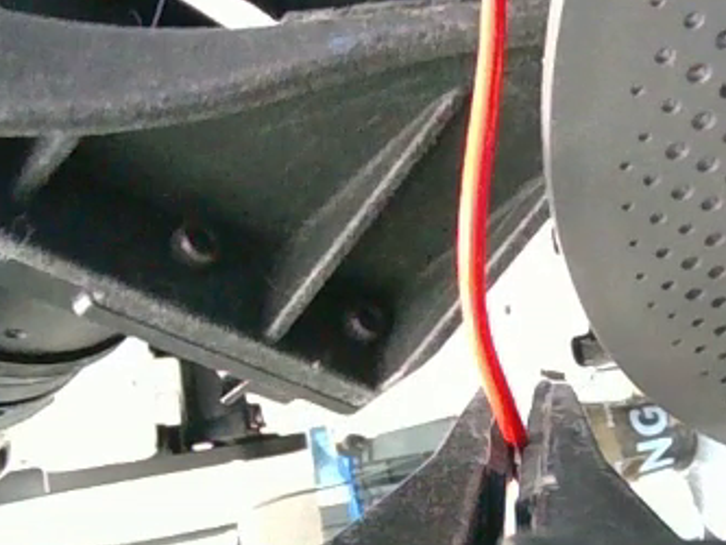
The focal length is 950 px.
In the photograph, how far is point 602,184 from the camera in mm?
103

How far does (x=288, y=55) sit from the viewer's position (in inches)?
5.02

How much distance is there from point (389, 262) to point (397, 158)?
25 millimetres

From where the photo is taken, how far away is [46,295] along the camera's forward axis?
5.82 inches

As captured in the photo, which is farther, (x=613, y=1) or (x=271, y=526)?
(x=271, y=526)

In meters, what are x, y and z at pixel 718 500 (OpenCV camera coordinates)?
(0.295, 0.192, 0.748)

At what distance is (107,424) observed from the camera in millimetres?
460

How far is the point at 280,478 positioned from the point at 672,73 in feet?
3.396

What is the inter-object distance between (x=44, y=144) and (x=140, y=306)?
2.5 cm

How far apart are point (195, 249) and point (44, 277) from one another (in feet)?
0.066

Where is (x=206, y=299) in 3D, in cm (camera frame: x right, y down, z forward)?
(-2.2, 0.4, 14.9)

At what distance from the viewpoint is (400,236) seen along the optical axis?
0.154 m

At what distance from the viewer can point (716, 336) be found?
0.123 m

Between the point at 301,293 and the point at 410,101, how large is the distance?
35mm

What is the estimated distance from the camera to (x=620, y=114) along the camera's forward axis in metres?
0.096

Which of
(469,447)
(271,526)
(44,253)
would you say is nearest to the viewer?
(469,447)

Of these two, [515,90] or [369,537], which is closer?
[369,537]

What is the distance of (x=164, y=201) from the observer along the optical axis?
0.492 feet

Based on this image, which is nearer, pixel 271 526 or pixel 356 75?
pixel 356 75

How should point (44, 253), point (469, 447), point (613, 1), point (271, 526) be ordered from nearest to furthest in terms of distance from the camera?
1. point (613, 1)
2. point (469, 447)
3. point (44, 253)
4. point (271, 526)

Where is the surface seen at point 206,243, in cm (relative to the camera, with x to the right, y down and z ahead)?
(-2.3, -0.4, 15.2)

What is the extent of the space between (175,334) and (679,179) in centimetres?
8.1

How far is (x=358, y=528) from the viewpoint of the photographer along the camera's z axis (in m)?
0.092
